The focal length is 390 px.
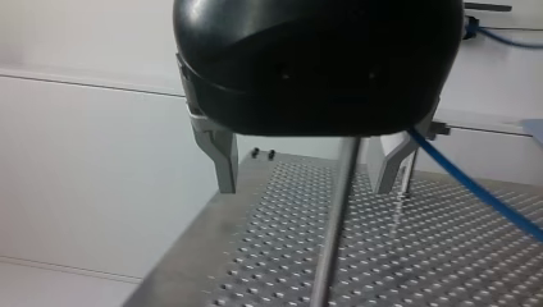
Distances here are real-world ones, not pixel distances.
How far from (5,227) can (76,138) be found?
0.463m

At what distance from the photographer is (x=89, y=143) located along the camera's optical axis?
1.258 m

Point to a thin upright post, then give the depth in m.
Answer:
(333, 230), 0.239 m

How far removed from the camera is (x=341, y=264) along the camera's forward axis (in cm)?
35.1

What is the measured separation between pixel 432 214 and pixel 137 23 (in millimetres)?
1233

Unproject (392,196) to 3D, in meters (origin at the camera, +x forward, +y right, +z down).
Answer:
(0.549, 0.164, 0.043)

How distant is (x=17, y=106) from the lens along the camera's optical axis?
1.250 meters

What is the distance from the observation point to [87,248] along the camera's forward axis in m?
1.378

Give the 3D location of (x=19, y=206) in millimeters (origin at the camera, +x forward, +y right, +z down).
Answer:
(1360, -893, 143)

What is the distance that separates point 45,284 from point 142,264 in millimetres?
324

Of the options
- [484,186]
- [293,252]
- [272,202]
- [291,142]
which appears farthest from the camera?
[291,142]

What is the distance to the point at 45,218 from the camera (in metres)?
1.362

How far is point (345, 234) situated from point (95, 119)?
1063 mm

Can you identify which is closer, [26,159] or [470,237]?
[470,237]

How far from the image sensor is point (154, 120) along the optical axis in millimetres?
1208

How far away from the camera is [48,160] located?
129.5 centimetres

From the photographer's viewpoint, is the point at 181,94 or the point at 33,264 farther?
the point at 33,264

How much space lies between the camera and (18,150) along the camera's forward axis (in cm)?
129.7
